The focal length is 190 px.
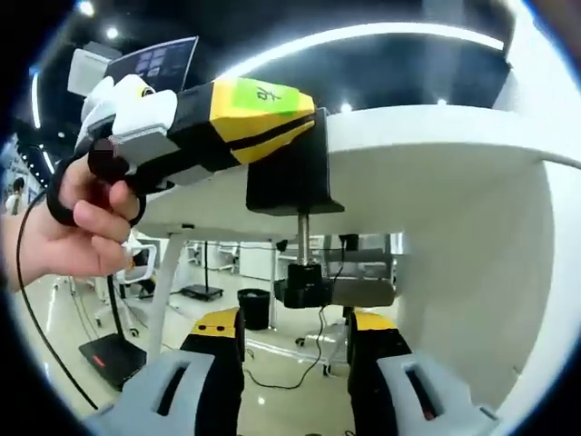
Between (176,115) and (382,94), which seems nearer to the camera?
(176,115)

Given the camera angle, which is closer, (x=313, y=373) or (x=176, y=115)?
(x=176, y=115)

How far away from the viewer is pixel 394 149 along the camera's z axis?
0.085 m

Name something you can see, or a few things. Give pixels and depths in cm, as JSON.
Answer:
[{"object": "screw knob", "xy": [303, 289], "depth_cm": 10.5}]

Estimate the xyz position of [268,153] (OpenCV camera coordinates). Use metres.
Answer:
(-0.018, -0.037, 0.103)

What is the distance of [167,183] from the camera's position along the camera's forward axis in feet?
0.328

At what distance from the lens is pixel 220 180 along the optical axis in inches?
5.70

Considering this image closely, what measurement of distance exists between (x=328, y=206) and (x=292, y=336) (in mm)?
1315

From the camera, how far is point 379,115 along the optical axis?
3.31 inches

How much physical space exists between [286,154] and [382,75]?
2.880 metres

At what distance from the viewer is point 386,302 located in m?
0.781

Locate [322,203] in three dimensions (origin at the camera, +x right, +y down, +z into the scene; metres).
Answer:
(0.011, -0.008, 0.094)

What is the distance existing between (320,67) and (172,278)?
106.82 inches

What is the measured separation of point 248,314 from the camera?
1.226 m

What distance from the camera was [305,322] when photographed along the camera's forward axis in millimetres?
1380

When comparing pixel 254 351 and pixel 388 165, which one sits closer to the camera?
pixel 388 165

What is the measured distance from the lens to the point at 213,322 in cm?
7.9

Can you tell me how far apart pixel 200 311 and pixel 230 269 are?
188.2 cm
